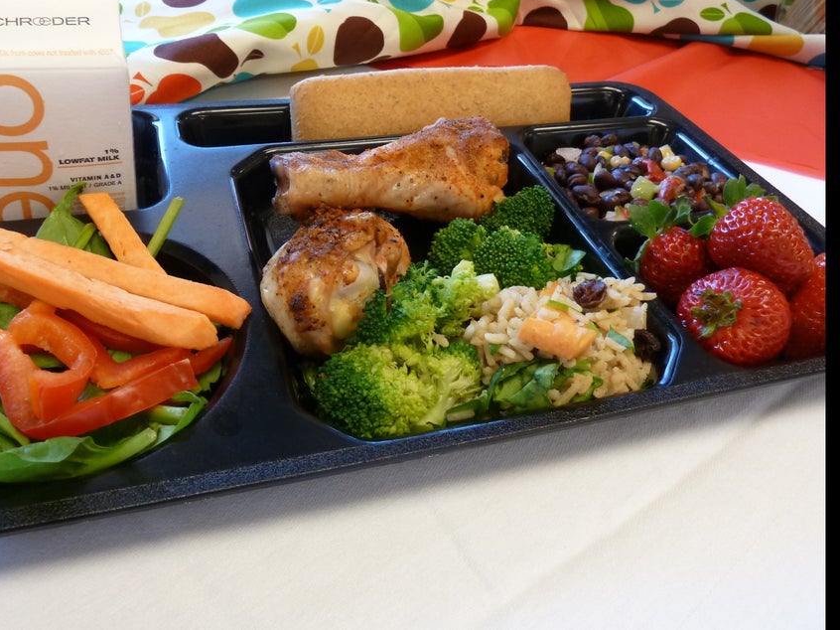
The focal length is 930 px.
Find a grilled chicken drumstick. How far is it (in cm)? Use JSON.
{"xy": [403, 174], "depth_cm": 39.1}
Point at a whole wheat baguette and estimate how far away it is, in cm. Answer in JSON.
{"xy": [425, 98], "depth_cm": 44.9}
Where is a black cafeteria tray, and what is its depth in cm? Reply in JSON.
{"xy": [262, 354], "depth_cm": 32.3}
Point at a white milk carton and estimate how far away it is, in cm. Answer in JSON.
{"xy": [39, 78], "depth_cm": 32.5}
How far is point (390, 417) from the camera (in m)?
0.312
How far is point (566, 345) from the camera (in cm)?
31.6
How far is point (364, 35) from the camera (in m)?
0.528
